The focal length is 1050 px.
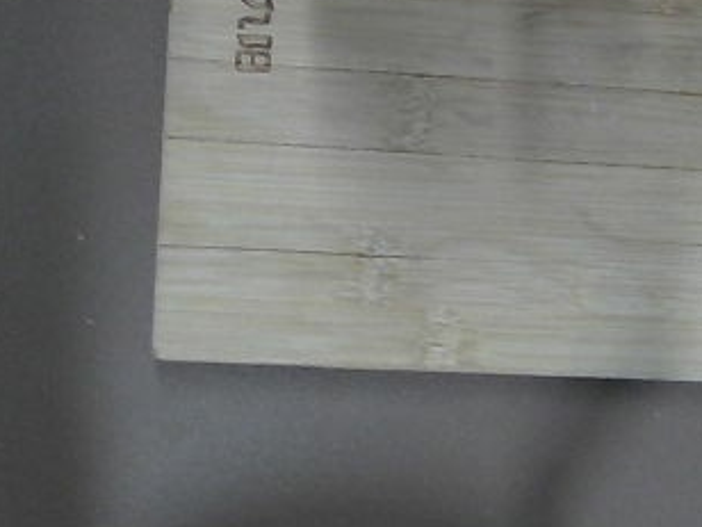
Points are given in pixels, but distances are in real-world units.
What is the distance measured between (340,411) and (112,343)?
0.072m

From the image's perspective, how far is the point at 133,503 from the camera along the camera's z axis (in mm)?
330

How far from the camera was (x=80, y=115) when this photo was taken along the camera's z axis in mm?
309

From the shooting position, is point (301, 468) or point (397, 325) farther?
point (301, 468)

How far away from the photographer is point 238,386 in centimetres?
32.6

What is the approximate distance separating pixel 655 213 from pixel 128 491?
7.06 inches

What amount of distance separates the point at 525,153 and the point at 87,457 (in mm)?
160

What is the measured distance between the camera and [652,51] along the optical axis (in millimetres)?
303

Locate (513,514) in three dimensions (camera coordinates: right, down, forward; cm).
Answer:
(5.1, 7.8, 34.1)

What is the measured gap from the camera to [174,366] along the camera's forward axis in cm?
32.4

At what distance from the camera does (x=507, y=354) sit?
31.5 cm

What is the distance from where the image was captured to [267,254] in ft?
0.996

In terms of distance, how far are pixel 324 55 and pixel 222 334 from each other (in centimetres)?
8.5

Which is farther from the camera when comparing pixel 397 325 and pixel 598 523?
pixel 598 523

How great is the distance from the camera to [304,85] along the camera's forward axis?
0.296m

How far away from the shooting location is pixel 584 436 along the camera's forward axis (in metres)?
0.338

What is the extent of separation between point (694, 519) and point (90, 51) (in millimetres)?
239

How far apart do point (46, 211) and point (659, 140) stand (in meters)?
0.182

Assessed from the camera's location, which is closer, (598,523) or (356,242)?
(356,242)

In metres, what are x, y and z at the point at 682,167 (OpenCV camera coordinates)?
(0.098, -0.028, 0.310)

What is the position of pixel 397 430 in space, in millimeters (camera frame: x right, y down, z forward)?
(14, 51, 333)
